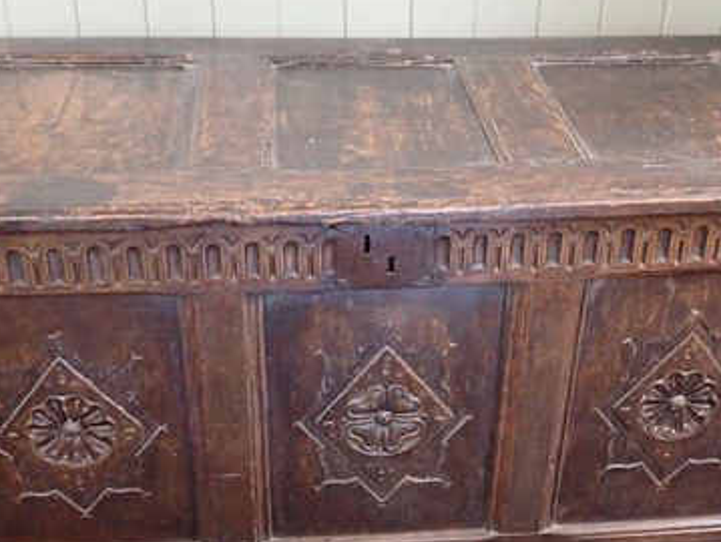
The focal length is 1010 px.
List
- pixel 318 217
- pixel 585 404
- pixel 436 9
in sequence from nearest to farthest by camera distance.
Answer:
1. pixel 318 217
2. pixel 585 404
3. pixel 436 9

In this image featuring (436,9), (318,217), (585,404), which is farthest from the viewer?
(436,9)

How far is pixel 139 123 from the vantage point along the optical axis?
4.99 ft

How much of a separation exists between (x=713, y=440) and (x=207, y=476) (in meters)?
0.80

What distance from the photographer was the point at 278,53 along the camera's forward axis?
1757 mm

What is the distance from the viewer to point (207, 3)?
1.86 meters

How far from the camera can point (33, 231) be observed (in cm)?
127

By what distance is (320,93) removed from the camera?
1634 mm

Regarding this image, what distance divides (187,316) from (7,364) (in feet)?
0.87

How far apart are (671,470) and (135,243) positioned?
916 mm

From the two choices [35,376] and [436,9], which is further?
[436,9]

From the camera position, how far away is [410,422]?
1509 mm

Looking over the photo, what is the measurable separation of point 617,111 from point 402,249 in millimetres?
482

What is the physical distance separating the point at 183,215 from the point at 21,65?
0.62 metres

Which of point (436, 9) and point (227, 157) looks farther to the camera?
point (436, 9)

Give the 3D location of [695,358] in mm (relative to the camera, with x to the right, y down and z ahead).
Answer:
(501, 130, 1497)

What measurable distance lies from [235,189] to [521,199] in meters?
0.37

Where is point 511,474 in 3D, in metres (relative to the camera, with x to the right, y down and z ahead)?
(0.24, 0.32, 1.57)

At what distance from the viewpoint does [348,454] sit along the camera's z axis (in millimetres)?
1538

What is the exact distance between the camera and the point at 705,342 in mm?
1485

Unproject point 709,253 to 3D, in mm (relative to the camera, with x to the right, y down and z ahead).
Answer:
(484, -24, 1393)

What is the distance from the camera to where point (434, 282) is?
137cm

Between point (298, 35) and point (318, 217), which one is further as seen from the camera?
point (298, 35)
